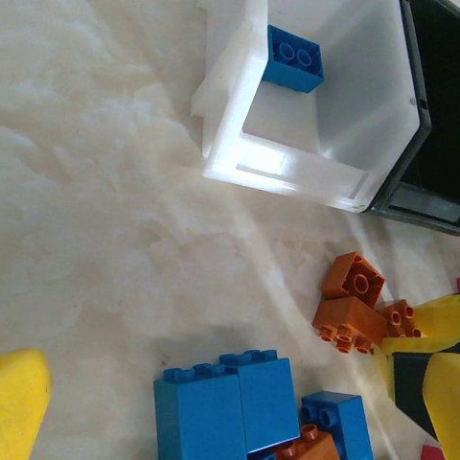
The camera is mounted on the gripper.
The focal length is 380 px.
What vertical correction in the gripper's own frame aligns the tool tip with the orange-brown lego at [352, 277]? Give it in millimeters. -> down 64
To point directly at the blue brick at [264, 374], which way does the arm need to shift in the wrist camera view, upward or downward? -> down
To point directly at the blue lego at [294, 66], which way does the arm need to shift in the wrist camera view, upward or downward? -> up
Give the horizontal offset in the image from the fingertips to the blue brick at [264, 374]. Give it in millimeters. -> right 14
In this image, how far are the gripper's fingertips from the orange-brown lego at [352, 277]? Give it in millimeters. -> 175
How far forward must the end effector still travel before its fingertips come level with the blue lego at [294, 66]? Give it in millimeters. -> 234
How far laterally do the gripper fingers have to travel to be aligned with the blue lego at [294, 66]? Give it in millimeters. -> right 42
